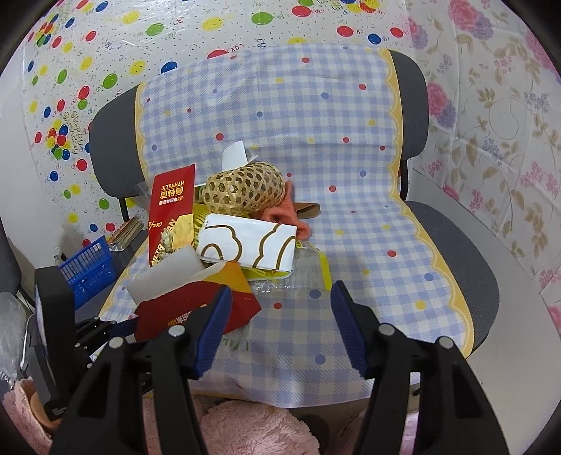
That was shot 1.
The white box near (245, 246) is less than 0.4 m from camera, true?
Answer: yes
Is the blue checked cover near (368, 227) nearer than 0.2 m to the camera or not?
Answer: no
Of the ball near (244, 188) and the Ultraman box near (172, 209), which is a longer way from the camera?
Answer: ball
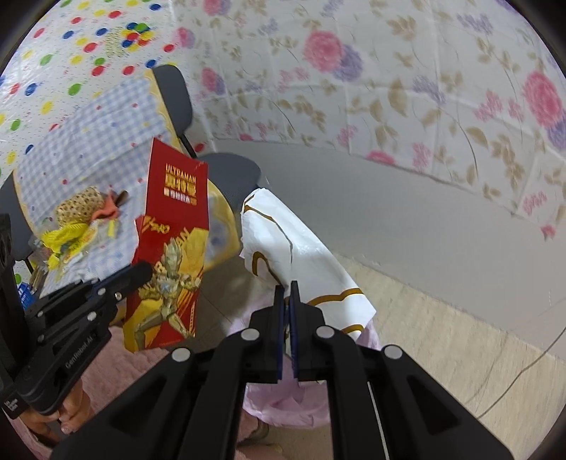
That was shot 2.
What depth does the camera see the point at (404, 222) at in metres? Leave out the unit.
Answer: 0.523
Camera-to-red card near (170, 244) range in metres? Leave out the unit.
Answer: 0.170
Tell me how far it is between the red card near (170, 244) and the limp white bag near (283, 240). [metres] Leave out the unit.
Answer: 0.106
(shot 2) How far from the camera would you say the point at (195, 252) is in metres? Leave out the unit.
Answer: 0.196
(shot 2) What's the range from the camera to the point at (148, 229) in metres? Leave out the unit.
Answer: 0.150
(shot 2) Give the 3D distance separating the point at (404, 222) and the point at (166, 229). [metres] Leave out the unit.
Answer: 0.559
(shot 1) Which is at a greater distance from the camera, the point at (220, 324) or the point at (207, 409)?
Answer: point at (207, 409)
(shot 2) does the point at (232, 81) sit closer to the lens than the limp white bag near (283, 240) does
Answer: no
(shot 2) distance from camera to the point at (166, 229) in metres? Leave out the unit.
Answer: 0.166
